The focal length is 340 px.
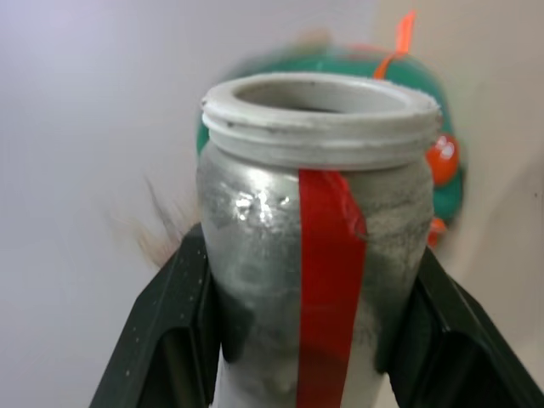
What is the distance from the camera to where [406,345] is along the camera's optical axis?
0.07 metres

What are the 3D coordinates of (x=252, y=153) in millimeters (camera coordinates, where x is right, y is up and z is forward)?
(-3, 9, 56)

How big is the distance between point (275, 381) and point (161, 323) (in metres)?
0.03

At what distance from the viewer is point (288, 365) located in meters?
0.07

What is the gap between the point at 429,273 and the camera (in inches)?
2.71

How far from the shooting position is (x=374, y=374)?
0.07 metres

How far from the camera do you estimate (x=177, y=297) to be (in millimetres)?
62

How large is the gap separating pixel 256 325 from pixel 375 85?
0.177 feet

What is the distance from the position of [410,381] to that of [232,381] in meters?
0.04

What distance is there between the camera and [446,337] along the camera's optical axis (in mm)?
58

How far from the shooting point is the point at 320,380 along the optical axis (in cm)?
6.7

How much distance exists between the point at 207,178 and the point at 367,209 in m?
0.03

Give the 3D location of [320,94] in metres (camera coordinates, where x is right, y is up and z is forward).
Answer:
(0.010, 0.024, 0.072)

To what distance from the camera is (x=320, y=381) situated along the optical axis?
0.07 meters

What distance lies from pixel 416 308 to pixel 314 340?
21 mm

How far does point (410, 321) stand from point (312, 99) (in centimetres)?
5.1

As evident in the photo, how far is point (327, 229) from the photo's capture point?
0.180ft

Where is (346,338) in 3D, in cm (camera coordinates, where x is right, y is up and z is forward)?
(1.4, -2.5, 6.2)
